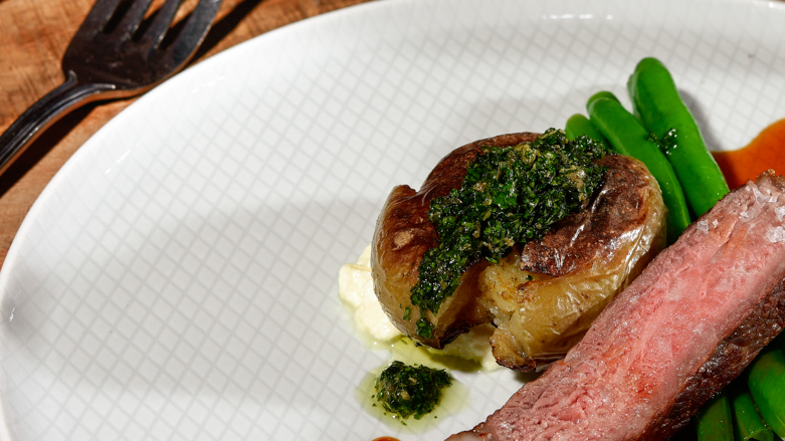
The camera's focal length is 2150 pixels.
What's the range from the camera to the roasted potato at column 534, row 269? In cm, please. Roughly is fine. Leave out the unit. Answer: 40
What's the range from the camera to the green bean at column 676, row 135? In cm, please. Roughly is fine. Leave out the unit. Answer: 44
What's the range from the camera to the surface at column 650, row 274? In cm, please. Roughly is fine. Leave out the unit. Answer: 40
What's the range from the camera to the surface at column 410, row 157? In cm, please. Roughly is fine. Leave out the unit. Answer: 44
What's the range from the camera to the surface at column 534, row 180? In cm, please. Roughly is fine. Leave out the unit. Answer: 40
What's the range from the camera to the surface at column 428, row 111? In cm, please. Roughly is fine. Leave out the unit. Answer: 45
